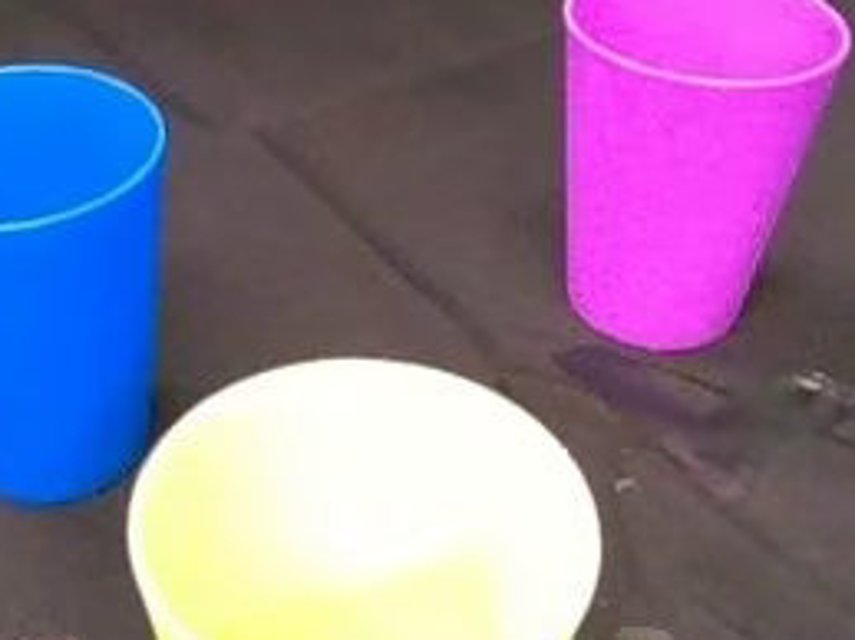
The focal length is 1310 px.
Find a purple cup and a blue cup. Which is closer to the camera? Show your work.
Purple cup: at (658, 31), depth ≈ 33.0 cm
Blue cup: at (4, 186), depth ≈ 29.6 cm
Depths: 29.6 < 33.0
Answer: blue cup
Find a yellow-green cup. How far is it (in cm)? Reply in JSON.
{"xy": [364, 542], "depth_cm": 20.7}
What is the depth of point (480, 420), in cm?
19.3
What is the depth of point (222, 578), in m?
0.196
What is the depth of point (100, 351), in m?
0.265
